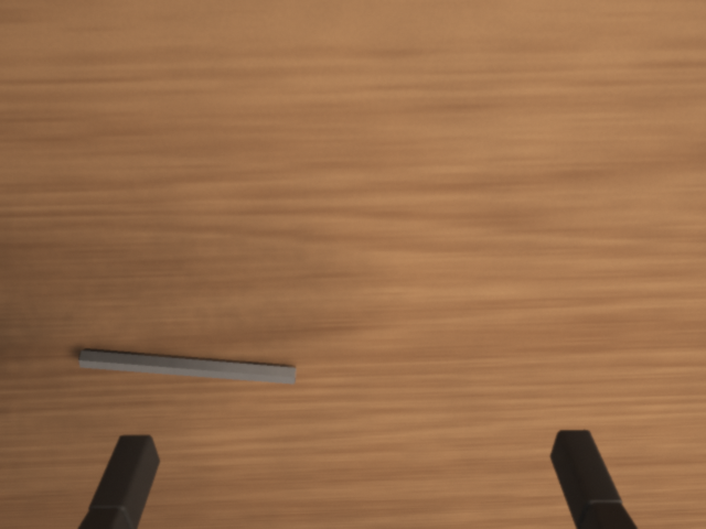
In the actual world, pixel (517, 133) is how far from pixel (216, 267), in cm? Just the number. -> 10.9
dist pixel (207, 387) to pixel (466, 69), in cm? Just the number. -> 15.7
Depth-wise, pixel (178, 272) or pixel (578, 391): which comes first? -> pixel (178, 272)
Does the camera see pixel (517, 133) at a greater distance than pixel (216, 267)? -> No
